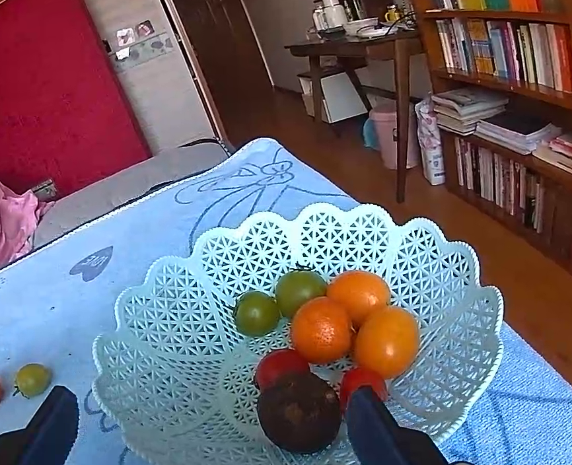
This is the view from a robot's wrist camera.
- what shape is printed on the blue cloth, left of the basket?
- a dark heart
- how far away is the white lattice basket near (x=187, y=302) from the camera in this shot
[m] Answer in JSON.
- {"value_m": 0.27}
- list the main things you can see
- A plastic basket of fruit on a blue cloth, a bookshelf full of books, a wooden table, a pink bin, a red panel and parts of a black gripper.
- distance from camera to pixel (x=253, y=107)? [m] Answer in JSON.
- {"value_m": 4.67}
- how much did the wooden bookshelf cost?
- Can't tell the bookshelf's price from a photo.
- What's the camera's distance to the green tomato near (x=34, y=379)? [m] Answer in JSON.
- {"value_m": 0.26}
